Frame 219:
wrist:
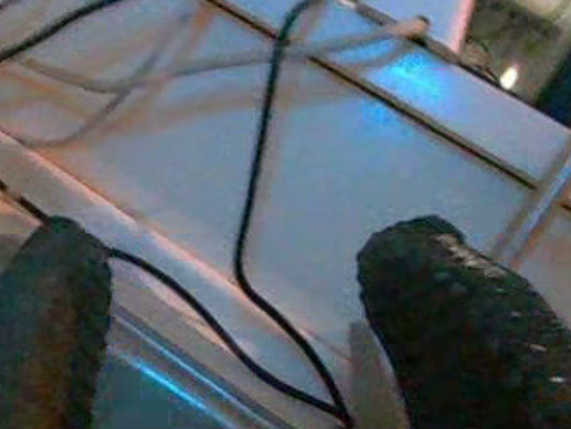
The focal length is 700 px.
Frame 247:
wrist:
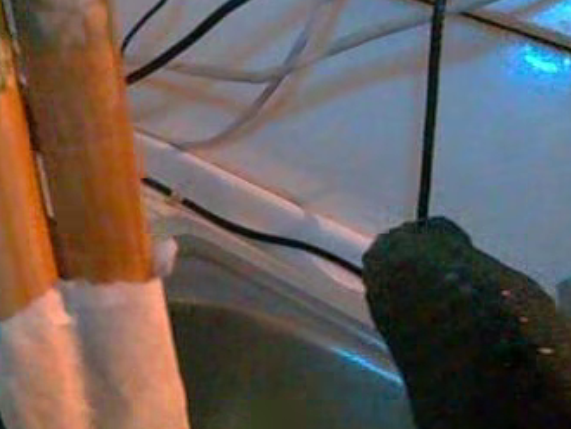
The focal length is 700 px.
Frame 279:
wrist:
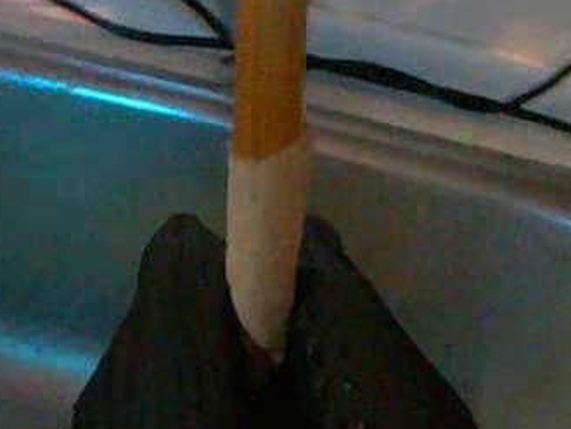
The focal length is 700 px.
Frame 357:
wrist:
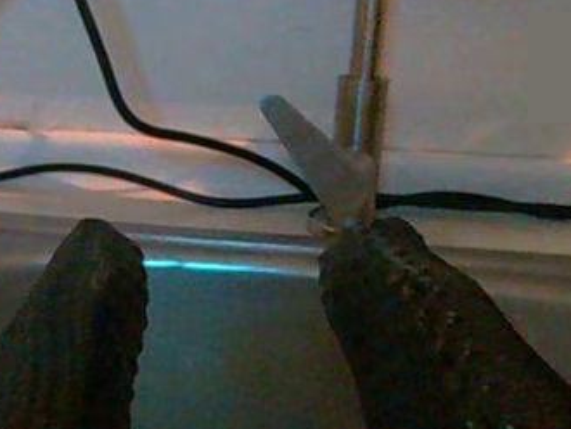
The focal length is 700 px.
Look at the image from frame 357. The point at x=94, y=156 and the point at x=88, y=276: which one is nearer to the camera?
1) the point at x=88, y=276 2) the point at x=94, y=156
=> 1)
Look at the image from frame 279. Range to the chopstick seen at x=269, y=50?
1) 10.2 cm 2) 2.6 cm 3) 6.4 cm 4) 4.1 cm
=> 3)
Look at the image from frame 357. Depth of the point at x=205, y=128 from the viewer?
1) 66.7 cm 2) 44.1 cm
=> 2)
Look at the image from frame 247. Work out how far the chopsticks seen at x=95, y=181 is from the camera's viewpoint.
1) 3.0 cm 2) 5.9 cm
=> 2)
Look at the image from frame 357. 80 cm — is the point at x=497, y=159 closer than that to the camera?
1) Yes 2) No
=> 1)
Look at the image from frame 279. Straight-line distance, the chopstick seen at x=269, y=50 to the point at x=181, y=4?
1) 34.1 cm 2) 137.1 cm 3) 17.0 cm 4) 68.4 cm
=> 1)
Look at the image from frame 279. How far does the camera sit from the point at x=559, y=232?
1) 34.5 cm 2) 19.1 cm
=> 1)
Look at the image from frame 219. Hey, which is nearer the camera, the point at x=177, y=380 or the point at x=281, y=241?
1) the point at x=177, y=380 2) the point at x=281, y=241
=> 1)
